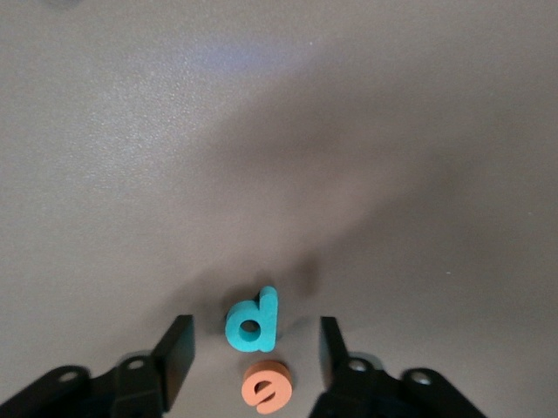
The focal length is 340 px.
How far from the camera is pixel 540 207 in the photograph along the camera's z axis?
0.158 metres

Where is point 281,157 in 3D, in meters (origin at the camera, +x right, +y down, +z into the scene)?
(0.000, -0.023, 0.149)

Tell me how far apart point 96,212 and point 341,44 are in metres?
0.130

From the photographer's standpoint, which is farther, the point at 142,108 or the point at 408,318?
the point at 408,318

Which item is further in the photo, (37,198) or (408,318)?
(408,318)

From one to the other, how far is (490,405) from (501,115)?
15.6 centimetres

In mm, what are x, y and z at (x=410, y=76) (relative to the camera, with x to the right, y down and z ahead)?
(55, -57, 142)

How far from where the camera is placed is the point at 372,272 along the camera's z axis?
164mm

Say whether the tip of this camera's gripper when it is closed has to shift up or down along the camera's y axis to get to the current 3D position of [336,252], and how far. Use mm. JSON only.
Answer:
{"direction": "up", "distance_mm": 39}

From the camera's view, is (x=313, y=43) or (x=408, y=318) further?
(x=408, y=318)

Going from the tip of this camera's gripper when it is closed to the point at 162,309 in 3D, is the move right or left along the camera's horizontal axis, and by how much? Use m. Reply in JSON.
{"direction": "left", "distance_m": 0.048}

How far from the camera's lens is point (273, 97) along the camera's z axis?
0.468 feet

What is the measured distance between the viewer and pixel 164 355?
0.121 meters

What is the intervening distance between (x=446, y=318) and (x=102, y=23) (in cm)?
20.7

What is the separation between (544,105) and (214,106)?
0.144m

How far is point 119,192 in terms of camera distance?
15.1cm

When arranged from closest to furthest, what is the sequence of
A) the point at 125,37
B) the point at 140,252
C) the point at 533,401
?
the point at 125,37, the point at 140,252, the point at 533,401

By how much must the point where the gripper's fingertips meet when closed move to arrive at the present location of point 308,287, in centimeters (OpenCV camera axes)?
(2.4, -2.2, 0.1)

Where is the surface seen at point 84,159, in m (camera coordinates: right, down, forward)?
(-0.086, -0.022, 0.147)

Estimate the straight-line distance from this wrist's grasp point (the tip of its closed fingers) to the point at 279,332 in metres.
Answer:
0.012

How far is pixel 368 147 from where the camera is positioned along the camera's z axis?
0.489 ft

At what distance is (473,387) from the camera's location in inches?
7.18

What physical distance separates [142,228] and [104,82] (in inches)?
2.54

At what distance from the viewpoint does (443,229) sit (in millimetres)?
159

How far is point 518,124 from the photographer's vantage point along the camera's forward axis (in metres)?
0.148

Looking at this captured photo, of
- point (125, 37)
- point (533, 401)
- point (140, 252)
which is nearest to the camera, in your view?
point (125, 37)

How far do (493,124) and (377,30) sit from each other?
0.066 metres
